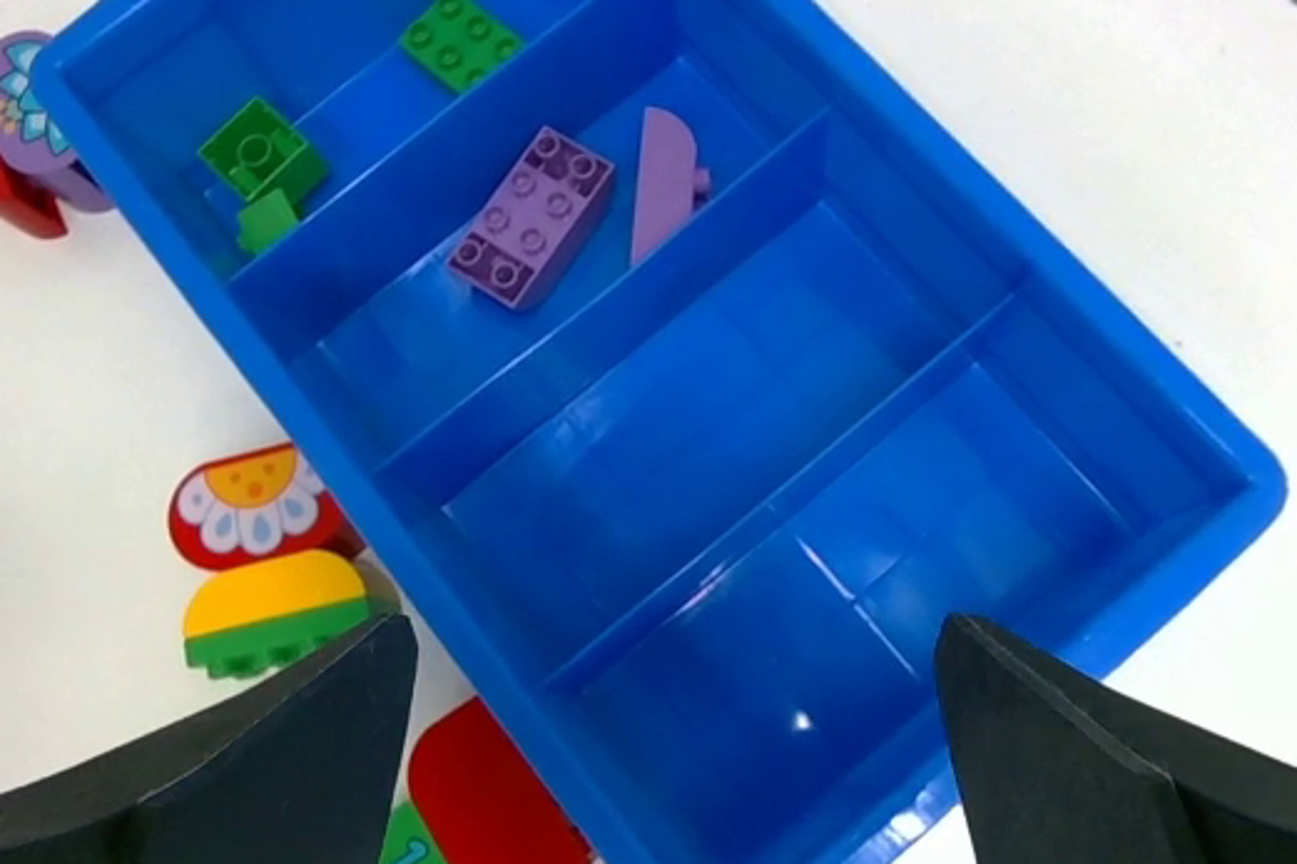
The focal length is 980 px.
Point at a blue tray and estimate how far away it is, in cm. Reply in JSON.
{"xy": [685, 501], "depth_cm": 34.4}
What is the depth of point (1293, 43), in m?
0.361
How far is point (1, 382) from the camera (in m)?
0.376
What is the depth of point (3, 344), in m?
0.379
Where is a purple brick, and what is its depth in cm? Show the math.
Pixel: (541, 215)
Endpoints: (488, 292), (588, 149)
Apparent size = √((588 - 488)² + (292 - 149)²) = 174 px
True size ≈ 6.2 cm
Distance = focal length × true size / apparent size = 980 × 6.2 / 174 = 34.9 cm
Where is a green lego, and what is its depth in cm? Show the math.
Pixel: (459, 41)
Endpoints: (430, 74), (487, 14)
Apparent size = √((487 - 430)² + (74 - 14)²) = 83 px
True size ≈ 3.2 cm
Distance = focal length × true size / apparent size = 980 × 3.2 / 83 = 37.8 cm
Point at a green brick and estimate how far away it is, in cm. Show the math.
Pixel: (270, 220)
Endpoints: (239, 239), (291, 205)
Apparent size = √((291 - 239)² + (239 - 205)²) = 62 px
True size ≈ 2.2 cm
Distance = focal length × true size / apparent size = 980 × 2.2 / 62 = 34.8 cm
